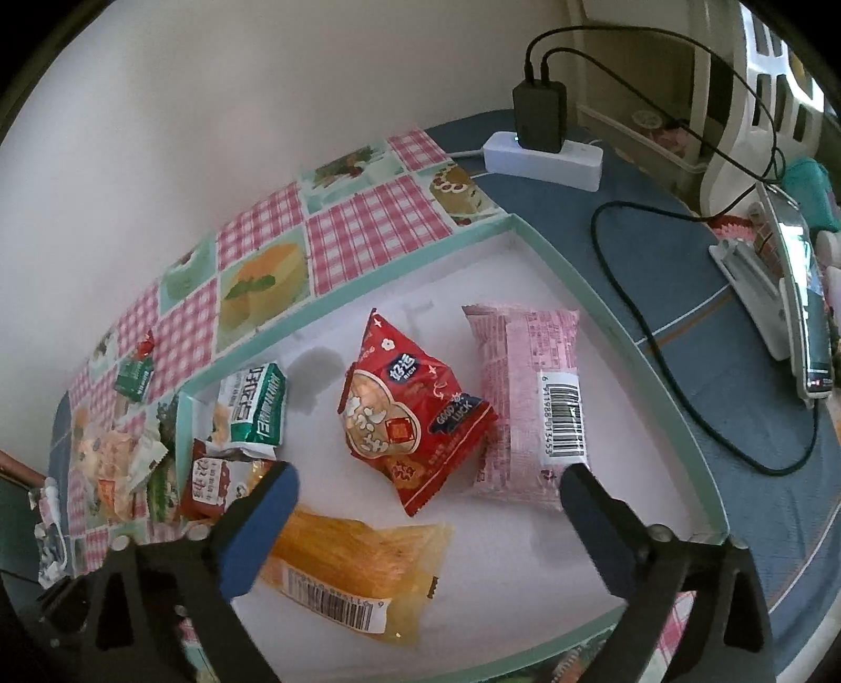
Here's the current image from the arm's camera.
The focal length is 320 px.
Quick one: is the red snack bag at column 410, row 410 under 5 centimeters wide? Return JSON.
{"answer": false}
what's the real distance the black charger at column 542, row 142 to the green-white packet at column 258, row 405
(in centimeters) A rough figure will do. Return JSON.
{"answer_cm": 31}
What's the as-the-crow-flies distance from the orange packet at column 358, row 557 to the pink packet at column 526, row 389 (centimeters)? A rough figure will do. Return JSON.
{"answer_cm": 10}
